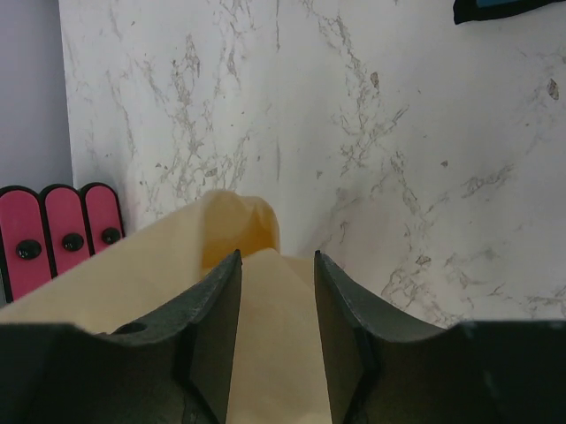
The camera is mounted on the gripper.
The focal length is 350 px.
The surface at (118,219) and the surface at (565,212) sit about 615 mm from each other.
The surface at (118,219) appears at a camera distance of 612 mm.
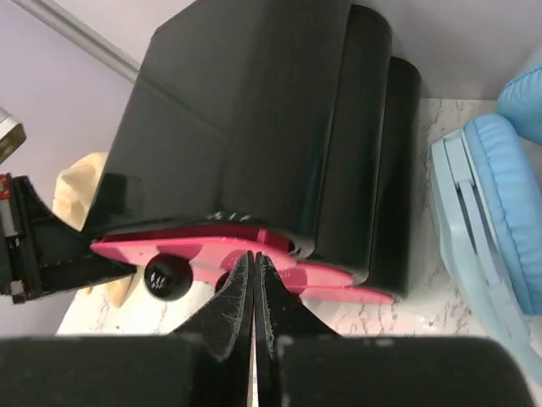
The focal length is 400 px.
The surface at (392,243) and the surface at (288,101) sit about 130 mm from each other.
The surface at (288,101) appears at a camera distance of 209 mm.
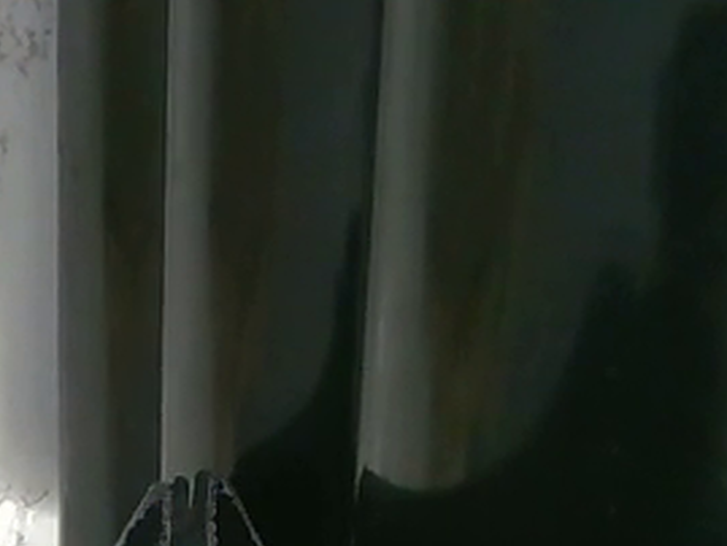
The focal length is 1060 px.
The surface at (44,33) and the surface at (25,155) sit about 27 mm from each other.
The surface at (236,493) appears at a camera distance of 149 mm.
